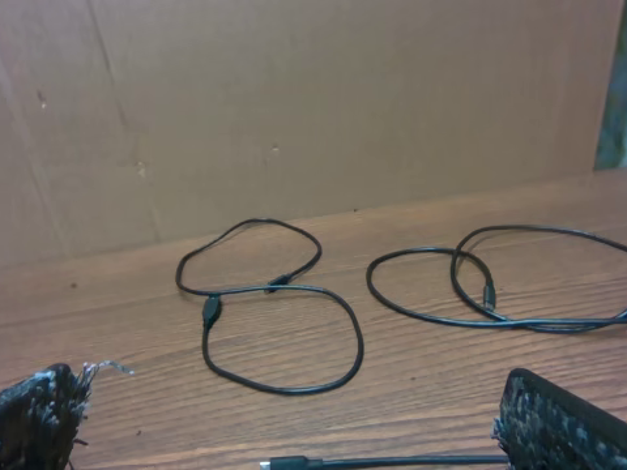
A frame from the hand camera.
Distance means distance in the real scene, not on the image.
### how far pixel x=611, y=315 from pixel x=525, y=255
Roughly 11.6 cm

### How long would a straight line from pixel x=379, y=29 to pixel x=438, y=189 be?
Roughly 24.3 cm

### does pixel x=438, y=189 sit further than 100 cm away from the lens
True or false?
False

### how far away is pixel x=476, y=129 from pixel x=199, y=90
Roughly 39.1 cm

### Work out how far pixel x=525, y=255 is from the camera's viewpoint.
Roughly 47.2 cm

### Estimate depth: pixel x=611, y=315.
Roughly 36.8 cm

